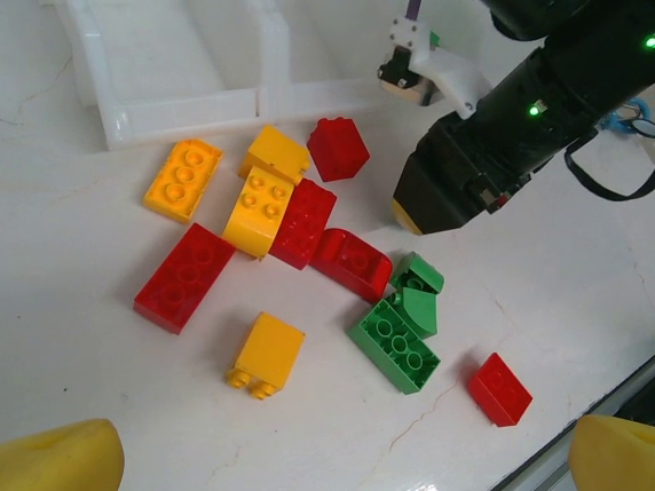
the red lego near (188, 274) horizontal side vs hand = Left
closer to gripper tips (the yellow lego near (269, 354), the yellow brick near (257, 218)) = The yellow lego
measured depth of the red lego near (188, 274) = 0.27 meters
